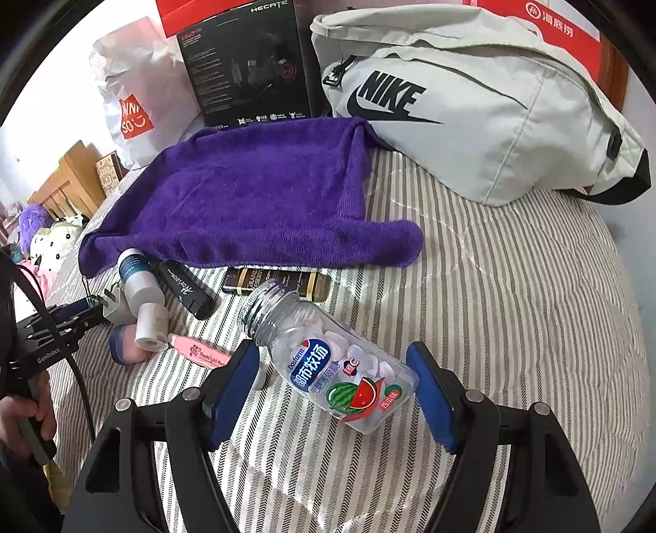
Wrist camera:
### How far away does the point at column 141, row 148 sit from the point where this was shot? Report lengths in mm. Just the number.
329

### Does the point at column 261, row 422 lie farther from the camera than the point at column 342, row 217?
No.

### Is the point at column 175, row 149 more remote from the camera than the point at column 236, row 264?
Yes.

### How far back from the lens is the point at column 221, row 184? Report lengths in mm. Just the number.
269

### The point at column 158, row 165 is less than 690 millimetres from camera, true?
Yes.

